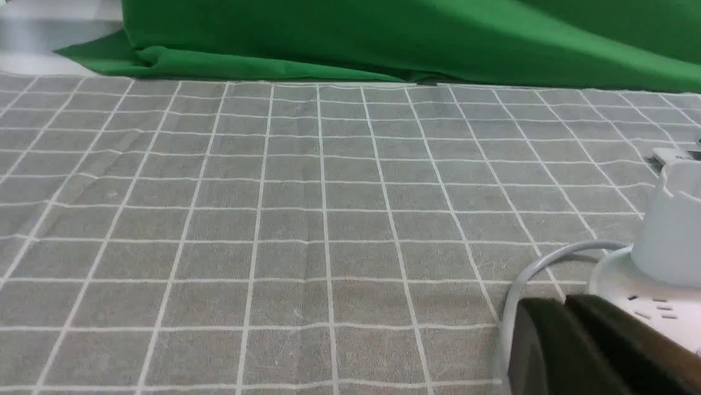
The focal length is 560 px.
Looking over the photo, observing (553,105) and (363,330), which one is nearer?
(363,330)

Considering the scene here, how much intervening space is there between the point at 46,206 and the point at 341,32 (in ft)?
1.053

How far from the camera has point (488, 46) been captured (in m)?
0.586

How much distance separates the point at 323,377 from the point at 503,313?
11.5cm

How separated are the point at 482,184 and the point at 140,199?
25.9 centimetres

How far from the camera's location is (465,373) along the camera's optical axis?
296 millimetres

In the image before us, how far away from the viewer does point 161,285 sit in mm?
338

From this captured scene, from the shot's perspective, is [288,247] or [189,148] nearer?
[288,247]

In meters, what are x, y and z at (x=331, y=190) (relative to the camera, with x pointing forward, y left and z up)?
(0.430, 0.015, 0.006)

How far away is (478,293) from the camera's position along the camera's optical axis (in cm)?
34.6

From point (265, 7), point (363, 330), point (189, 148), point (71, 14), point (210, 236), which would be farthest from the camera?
point (71, 14)

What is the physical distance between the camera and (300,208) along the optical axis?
16.08 inches

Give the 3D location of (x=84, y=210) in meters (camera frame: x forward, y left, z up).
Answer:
(0.394, 0.185, -0.009)

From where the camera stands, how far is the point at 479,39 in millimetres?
581

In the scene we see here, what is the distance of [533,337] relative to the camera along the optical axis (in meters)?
0.104

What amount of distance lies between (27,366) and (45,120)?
0.281 meters

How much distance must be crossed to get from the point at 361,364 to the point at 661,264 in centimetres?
18.2

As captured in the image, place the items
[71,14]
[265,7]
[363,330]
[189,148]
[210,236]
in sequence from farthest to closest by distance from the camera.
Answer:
[71,14], [265,7], [189,148], [210,236], [363,330]

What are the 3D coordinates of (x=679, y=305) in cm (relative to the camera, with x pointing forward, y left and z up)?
(31.5, -18.1, -5.9)

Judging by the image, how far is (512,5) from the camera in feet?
1.909

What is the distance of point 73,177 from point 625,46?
0.565 meters

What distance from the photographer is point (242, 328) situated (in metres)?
0.312

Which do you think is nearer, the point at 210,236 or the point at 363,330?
the point at 363,330
